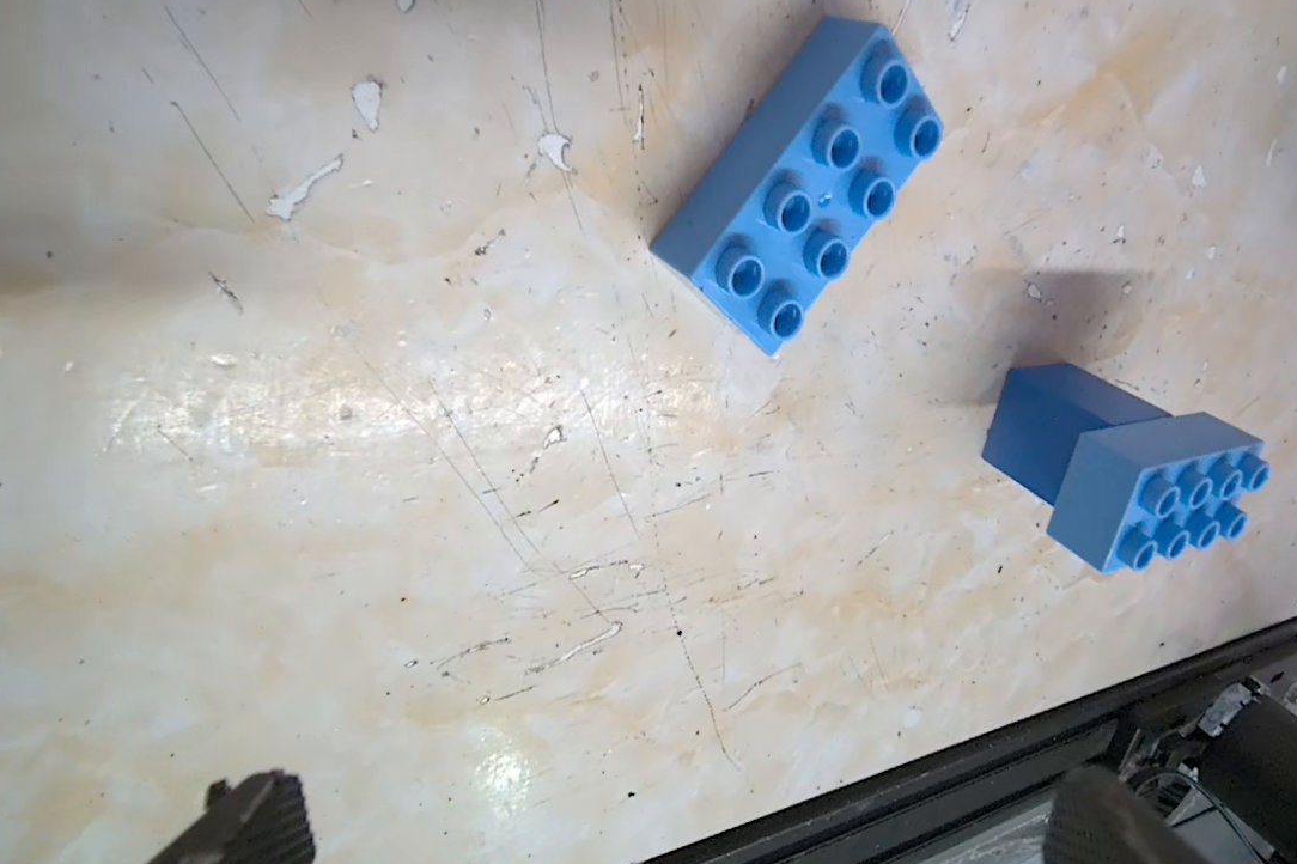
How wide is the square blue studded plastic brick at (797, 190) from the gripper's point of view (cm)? It's about 3.5cm across.
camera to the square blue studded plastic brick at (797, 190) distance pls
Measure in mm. 164mm from the camera.
